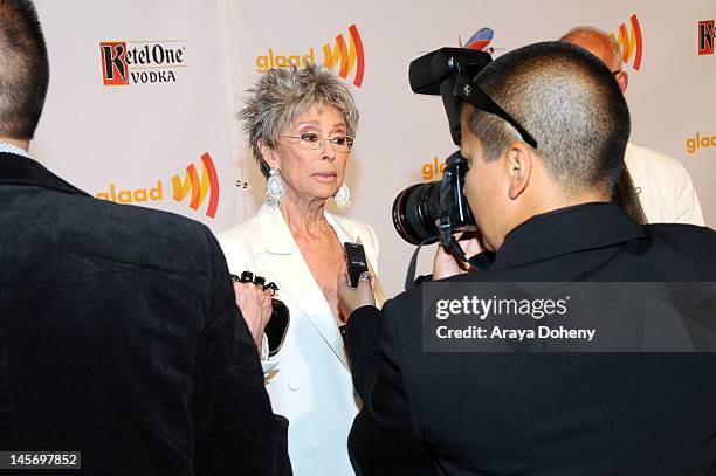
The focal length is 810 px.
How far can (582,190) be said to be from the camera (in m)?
1.08

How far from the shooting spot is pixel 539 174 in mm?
1078

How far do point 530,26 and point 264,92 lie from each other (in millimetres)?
1631

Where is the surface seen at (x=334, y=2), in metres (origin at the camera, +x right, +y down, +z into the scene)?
(-0.09, -0.89, 3.06)

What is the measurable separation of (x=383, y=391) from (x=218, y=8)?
213 cm

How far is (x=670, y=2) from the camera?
3.55 m

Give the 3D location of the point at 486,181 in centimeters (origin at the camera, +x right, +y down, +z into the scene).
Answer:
(18, -8, 114)

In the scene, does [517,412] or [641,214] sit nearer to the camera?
[517,412]

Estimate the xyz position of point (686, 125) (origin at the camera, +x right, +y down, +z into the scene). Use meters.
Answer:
(1.45, -0.50, 3.57)

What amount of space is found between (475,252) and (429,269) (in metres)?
1.81

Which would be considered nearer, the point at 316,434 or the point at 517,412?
the point at 517,412

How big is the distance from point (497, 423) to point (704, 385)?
28 centimetres

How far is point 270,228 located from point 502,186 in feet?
3.55

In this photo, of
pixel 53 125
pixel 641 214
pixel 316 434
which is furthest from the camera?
pixel 53 125

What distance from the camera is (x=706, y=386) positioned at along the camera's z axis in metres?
1.06

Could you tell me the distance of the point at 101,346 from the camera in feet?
3.05

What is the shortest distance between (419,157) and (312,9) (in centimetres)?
70

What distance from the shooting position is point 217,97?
9.52 ft

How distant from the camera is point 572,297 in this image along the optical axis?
1.05 m

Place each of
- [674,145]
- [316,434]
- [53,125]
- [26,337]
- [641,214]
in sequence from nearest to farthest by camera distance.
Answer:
[26,337] → [641,214] → [316,434] → [53,125] → [674,145]

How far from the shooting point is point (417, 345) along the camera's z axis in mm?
1042

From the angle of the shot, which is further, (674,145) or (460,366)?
(674,145)

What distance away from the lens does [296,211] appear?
2.19 metres
